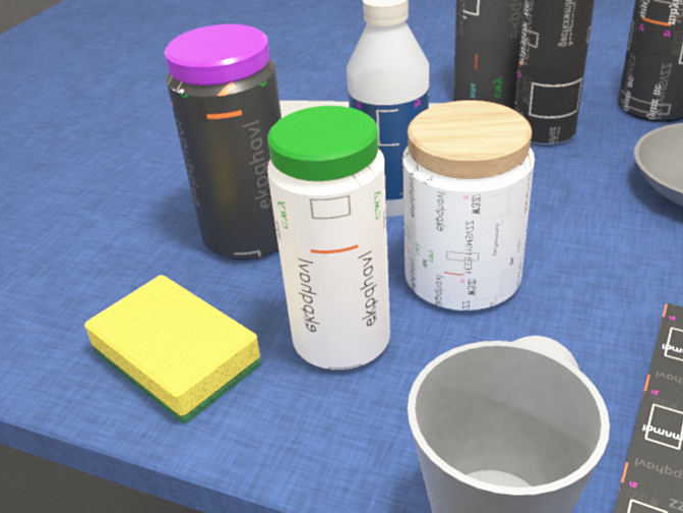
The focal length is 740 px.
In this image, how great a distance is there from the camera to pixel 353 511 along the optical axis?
37.0cm

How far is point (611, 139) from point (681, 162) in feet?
0.216

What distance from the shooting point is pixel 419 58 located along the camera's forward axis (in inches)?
20.09

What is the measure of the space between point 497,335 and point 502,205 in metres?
0.086

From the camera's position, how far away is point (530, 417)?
13.96 inches

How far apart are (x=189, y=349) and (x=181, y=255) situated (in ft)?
0.434

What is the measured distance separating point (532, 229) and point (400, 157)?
110 mm

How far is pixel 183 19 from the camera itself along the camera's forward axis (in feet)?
3.116

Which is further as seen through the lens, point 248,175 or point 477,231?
point 248,175

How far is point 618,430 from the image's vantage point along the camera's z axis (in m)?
0.399

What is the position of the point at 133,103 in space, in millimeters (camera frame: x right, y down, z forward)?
(-216, -159, 762)

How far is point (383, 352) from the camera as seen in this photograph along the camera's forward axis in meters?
0.455

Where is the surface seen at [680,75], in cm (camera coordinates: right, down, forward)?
(28.4, -15.1, 62.4)

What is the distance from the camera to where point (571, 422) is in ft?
1.092

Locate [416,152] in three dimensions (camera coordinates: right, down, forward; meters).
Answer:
(0.043, -0.060, 0.428)

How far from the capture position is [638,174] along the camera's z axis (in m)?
0.593

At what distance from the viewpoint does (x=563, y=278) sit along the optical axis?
0.499 metres

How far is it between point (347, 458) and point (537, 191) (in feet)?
0.946

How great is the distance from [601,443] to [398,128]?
28.9cm
